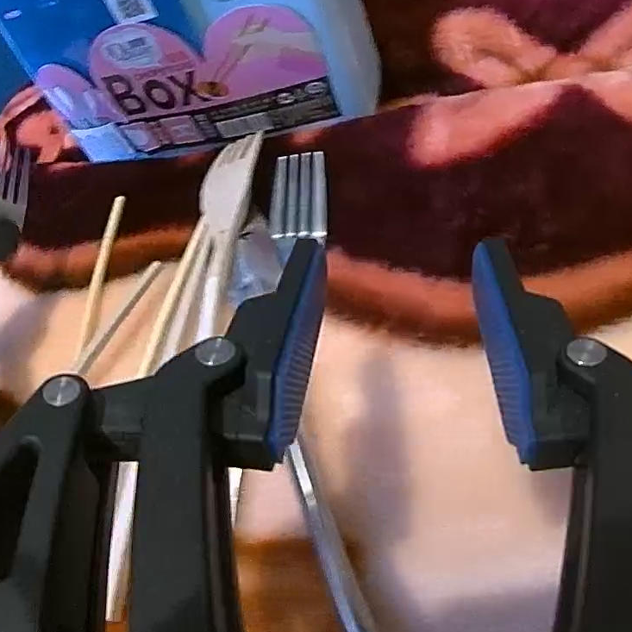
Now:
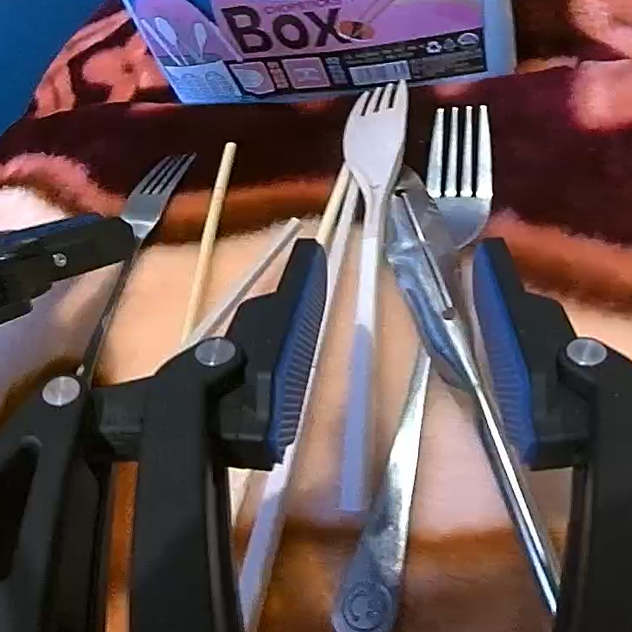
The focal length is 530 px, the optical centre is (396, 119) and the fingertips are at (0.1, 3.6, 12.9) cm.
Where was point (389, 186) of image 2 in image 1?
[234, 230]
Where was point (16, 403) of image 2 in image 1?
out of view
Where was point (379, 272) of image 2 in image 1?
[218, 308]
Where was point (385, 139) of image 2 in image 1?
[234, 187]
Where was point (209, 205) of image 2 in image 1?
[99, 253]
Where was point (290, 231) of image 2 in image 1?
[153, 274]
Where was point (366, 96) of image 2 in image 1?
[227, 149]
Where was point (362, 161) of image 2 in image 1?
[214, 209]
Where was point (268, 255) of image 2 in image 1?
[133, 297]
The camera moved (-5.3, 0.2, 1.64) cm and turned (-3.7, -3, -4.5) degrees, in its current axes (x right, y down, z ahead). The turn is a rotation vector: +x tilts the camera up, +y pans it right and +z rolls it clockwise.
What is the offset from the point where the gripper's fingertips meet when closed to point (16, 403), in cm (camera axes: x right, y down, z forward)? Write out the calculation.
Same point in image 1: out of view, so can't triangulate
Estimated depth ≈ 15.4 cm
Right of the camera ≈ -15.8 cm
Down from the camera ≈ 11.8 cm
Offset = (right, down, depth) - fingertips = (-15.8, 11.8, 15.4) - (0.1, 3.6, 12.9) = (-15.9, 8.2, 2.5) cm
Would closing now pinch that exact spot? no
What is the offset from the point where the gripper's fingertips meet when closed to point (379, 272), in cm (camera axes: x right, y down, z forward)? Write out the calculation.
Same point in image 1: (218, 308)
Lens distortion: too large to triangulate
Estimated depth ≈ 16.4 cm
Right of the camera ≈ -0.5 cm
Down from the camera ≈ 4.9 cm
Offset = (right, down, depth) - fingertips = (-0.5, 4.9, 16.4) - (0.1, 3.6, 12.9) = (-0.6, 1.3, 3.5) cm
Would closing now pinch that exact spot? no
